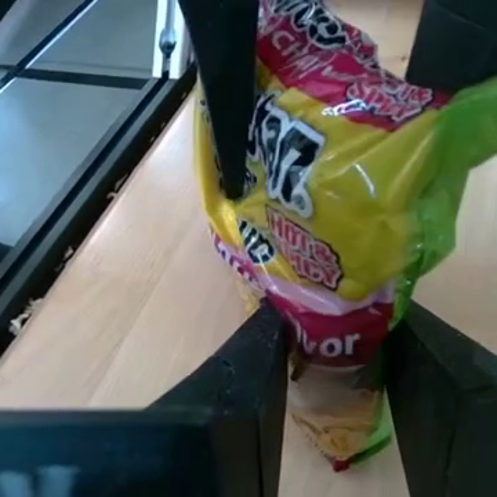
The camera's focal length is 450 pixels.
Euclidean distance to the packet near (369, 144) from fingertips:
2.0 in
